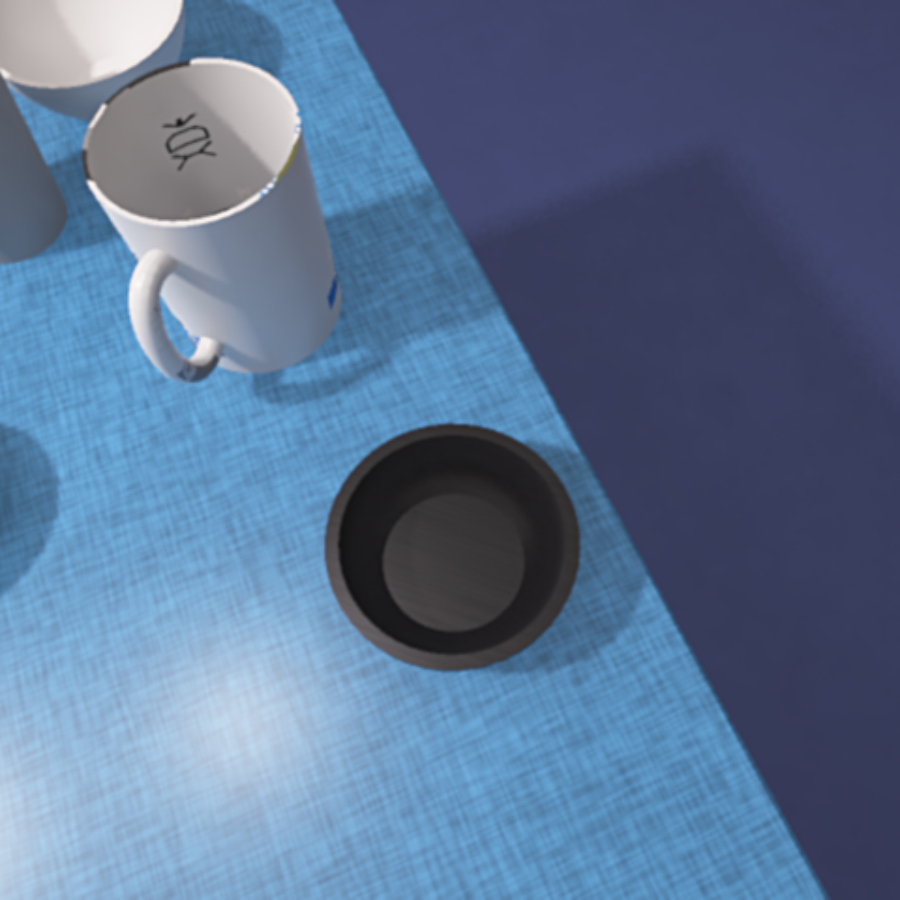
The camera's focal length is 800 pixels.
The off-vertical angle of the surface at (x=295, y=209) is 1 deg.
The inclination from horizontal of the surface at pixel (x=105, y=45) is 49 deg.
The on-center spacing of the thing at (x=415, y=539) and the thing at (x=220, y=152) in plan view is 15.0 cm.
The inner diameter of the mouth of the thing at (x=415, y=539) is 8.1 cm.
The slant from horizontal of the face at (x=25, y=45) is 60 deg.
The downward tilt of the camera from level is 66 deg.
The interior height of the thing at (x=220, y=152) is 9.7 cm.
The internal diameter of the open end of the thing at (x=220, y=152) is 7.1 cm.
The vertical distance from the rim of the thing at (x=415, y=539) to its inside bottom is 2.8 cm.
